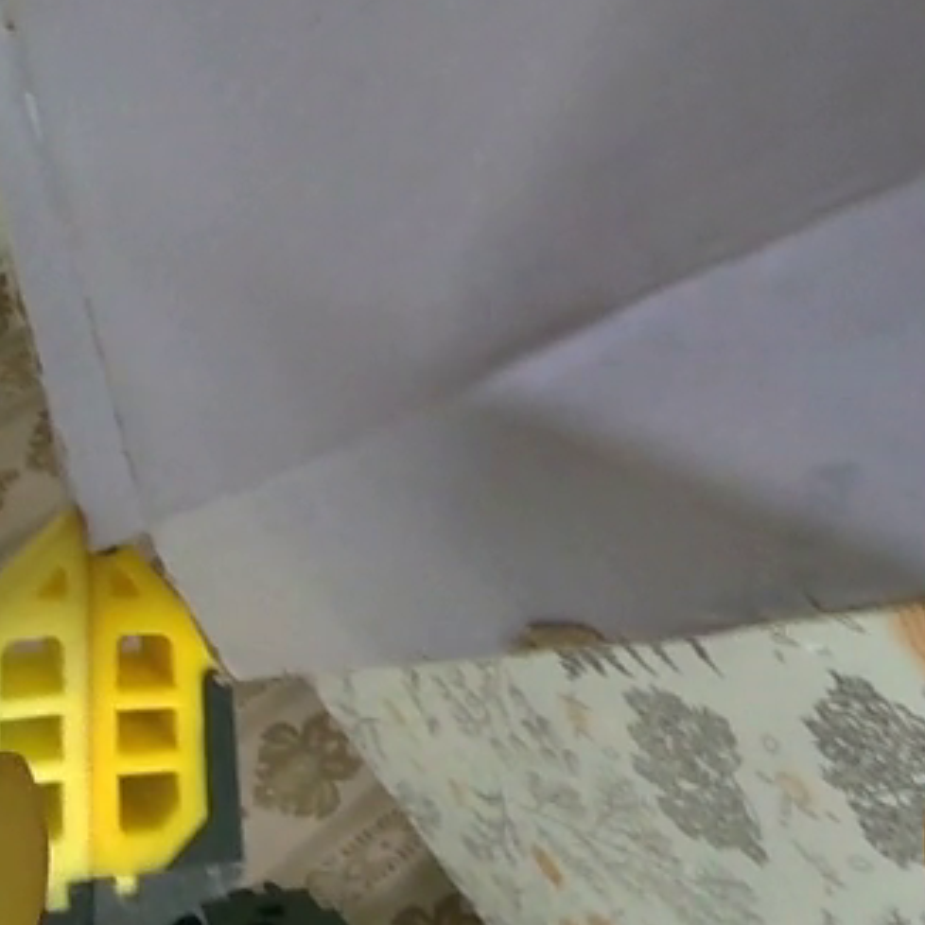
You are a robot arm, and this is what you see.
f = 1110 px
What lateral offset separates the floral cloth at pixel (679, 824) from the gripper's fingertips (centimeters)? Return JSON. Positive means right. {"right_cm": 6.3}
